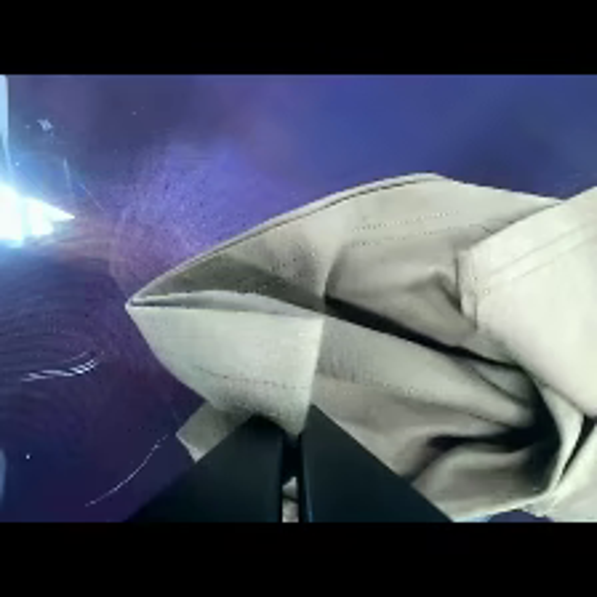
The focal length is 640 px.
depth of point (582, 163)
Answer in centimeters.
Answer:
29.0
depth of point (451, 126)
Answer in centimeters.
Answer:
26.3
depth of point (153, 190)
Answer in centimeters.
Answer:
23.1
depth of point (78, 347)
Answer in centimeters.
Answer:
23.7
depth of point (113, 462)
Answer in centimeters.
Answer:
25.3
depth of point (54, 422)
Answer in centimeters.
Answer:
24.2
